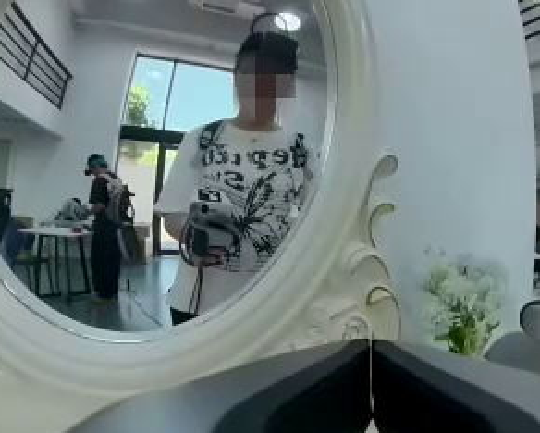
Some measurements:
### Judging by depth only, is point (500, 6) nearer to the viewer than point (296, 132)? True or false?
False

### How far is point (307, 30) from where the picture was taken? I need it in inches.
Approx. 13.1 inches

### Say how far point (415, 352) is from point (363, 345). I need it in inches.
Approx. 0.8 inches

